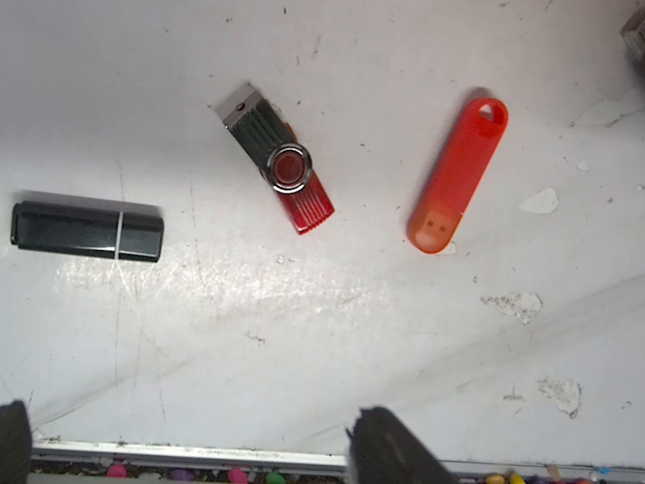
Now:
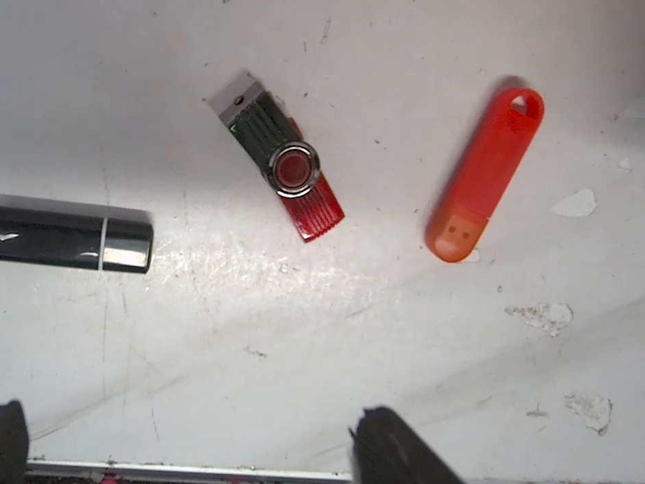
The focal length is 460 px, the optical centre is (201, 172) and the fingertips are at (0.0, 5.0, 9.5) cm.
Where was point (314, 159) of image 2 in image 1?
[306, 160]
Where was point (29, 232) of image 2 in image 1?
[53, 224]
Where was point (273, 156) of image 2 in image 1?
[270, 156]
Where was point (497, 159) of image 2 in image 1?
[468, 161]
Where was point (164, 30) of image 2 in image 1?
[175, 45]
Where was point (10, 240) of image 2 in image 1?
[35, 231]
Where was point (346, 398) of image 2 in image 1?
[338, 382]
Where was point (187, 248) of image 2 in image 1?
[193, 240]
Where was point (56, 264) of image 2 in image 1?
[76, 253]
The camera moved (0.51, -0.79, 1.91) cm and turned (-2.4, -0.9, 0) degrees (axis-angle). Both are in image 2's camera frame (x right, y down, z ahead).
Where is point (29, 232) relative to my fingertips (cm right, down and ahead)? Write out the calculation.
Same point in image 1: (53, 224)
Lens distortion: small
Without the rotation = (53, 224) rotated by (2.4, 0.9, 0) degrees = (61, 204)
Shift in x = 61 - 29 = 32 px
Pixels from centre = 61 - 201 = -140 px
Depth = (focal length * move right - pixels from centre * move ahead) / shift = (460 * 0.51 - (-140) * 1.91) / 32 = (234.6 - (-267.4)) / 32 = 502 / 32 = 15.7 cm
Right of the camera ~ -5.9 cm
Down from the camera ~ 1.9 cm
Offset = (right, down, depth) - fingertips = (-5.9, 1.9, 15.7) - (0.0, 5.0, 9.5) = (-5.9, -3.1, 6.2) cm
Between the fingers? no
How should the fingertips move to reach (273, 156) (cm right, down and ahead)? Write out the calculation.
Same point in image 1: (270, 156)
Lens distortion: small
Without the rotation = (270, 156) rotated by (2.4, 0.9, 0) degrees = (278, 137)
Shift in y = 137 - 156 = -19 px
Pixels from centre = 137 - 172 = -35 px
Depth = (focal length * move down - pixels from centre * move ahead) / shift = (460 * (-0.79) - (-35) * 1.91) / (-19) = (-363.4 - (-66.85)) / (-19) = -296.55 / (-19) = 15.6 cm
Right of the camera = (x - centre x) * depth / focal length = (273 - 201) * 15.6 / 460 = 2.4 cm
Down from the camera = (y - centre y) * depth / focal length = (156 - 172) * 15.6 / 460 = -0.5 cm
Offset = (right, down, depth) - fingertips = (2.4, -0.5, 15.6) - (0.0, 5.0, 9.5) = (2.4, -5.5, 6.1) cm
Between the fingers? no
